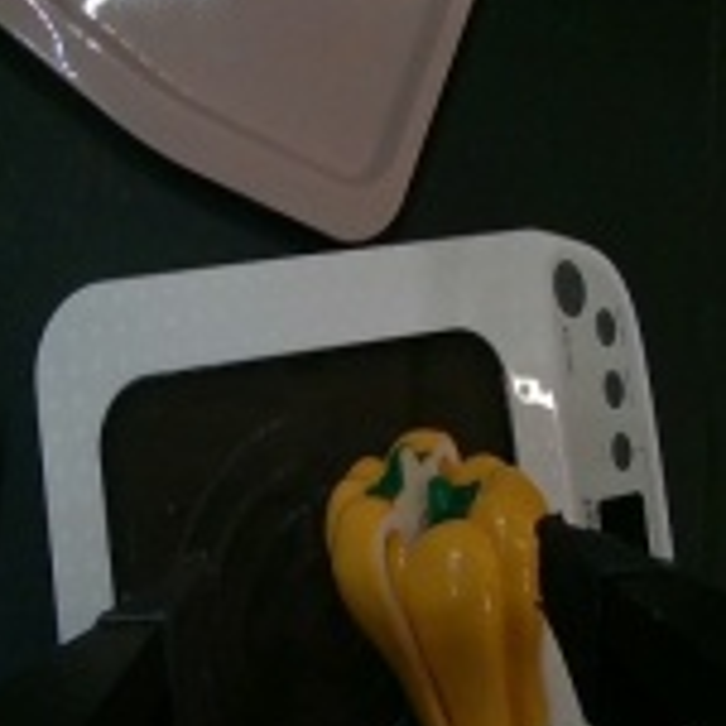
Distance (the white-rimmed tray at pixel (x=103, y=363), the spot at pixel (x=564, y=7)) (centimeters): 17.5
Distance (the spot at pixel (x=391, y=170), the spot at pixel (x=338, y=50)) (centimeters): 3.4
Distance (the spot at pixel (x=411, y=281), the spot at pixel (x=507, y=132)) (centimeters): 6.3
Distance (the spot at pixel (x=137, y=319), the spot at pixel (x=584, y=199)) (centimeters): 14.6
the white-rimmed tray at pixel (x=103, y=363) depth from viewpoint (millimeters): 195
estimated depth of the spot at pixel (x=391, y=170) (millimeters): 233
